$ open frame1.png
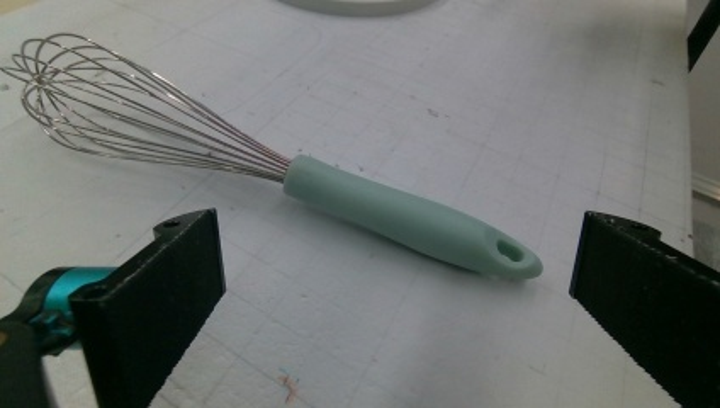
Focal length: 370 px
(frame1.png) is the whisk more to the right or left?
left

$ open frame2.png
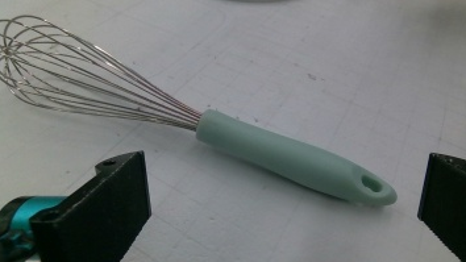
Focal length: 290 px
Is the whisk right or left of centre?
left

